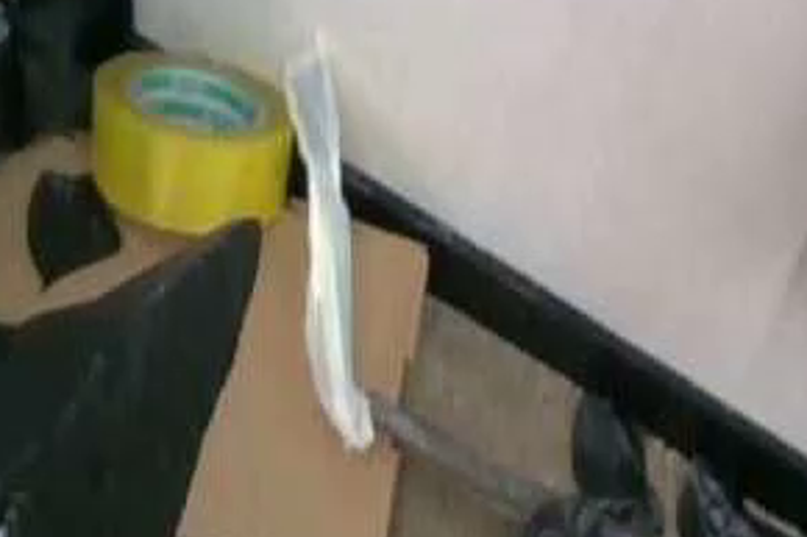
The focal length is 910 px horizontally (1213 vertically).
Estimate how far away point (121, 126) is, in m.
0.53
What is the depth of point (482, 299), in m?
0.65
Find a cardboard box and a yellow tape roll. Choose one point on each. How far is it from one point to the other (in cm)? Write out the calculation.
Cardboard box: pixel (285, 513), depth ≈ 49.7 cm
Yellow tape roll: pixel (193, 137), depth ≈ 52.8 cm
Offset across the image ≈ 17.0 cm
Depth offset = 52.8 - 49.7 = 3.1 cm
Total distance = √(offset across the image² + depth offset²) = √(17.0² + 3.1²) = 17.3 cm
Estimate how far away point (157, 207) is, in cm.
53.4
